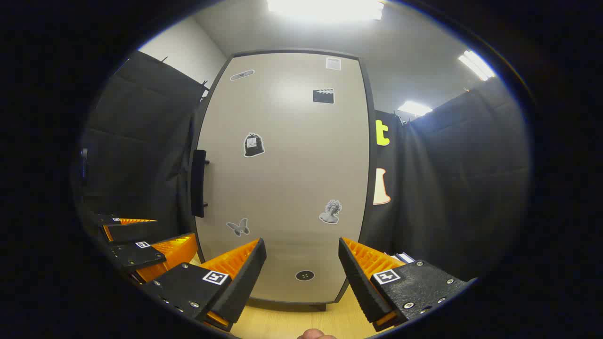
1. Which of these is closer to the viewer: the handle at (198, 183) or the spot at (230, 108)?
handle at (198, 183)
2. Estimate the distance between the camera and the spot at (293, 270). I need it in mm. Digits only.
281
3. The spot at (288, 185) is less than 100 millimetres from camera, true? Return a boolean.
false
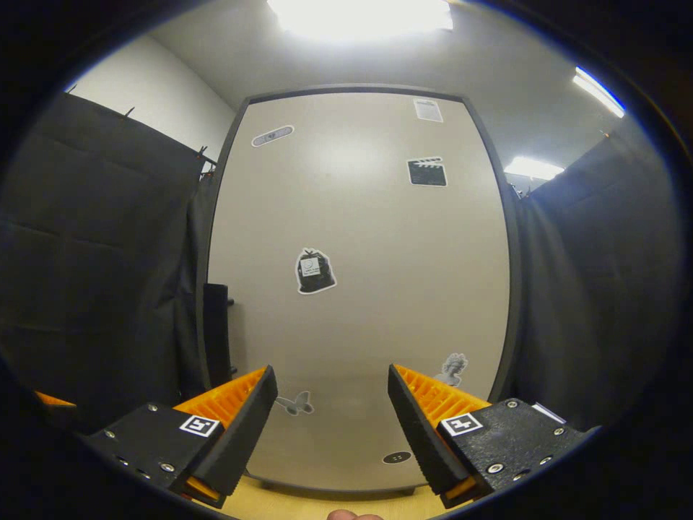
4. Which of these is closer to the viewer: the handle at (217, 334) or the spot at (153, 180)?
handle at (217, 334)
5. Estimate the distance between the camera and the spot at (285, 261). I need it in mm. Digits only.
250
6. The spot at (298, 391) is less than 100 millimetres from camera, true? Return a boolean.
false
